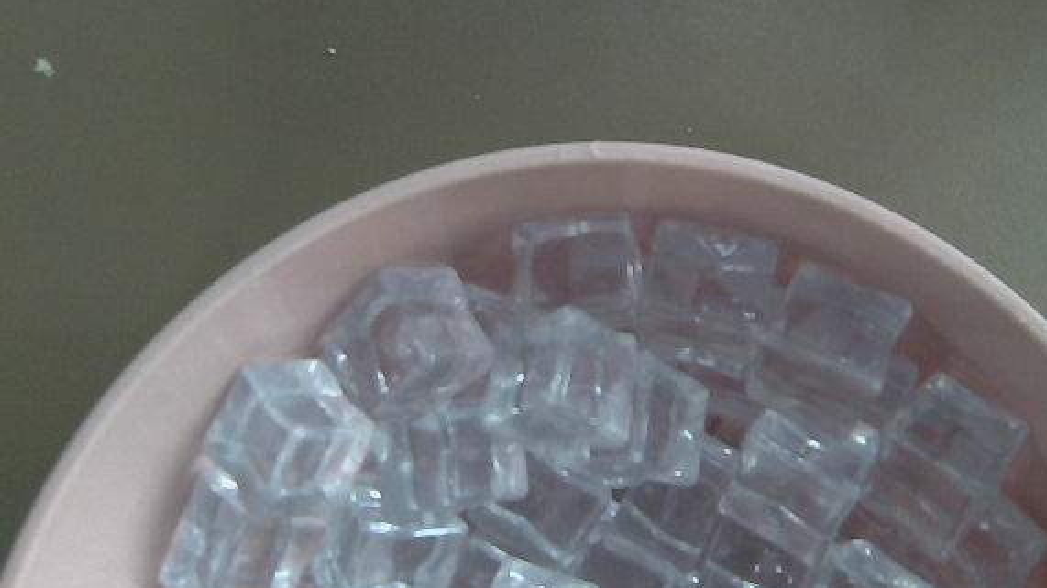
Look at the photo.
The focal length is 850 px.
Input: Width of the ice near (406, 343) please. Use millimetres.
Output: roughly 30mm
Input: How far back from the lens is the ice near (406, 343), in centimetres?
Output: It's about 17.1cm away.
